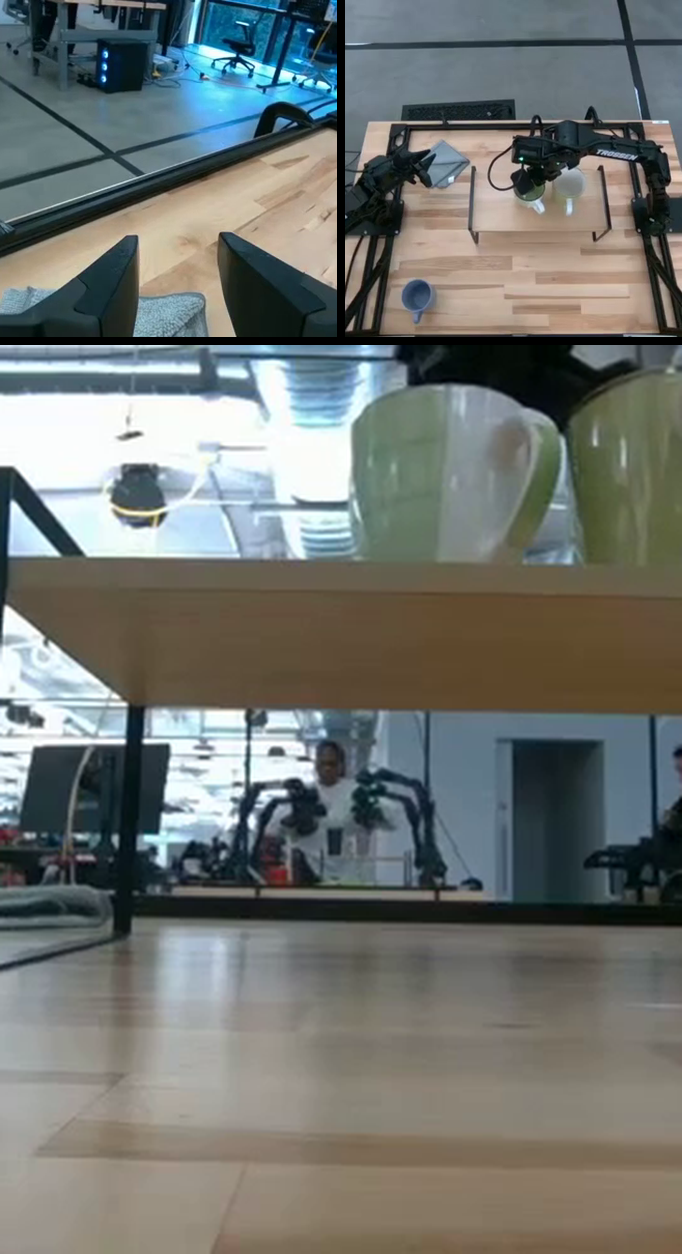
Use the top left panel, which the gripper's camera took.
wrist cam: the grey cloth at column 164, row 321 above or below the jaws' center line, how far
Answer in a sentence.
Moving 11.1 cm down aligns it.
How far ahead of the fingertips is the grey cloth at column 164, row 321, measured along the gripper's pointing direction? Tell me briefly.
9.1 cm more.
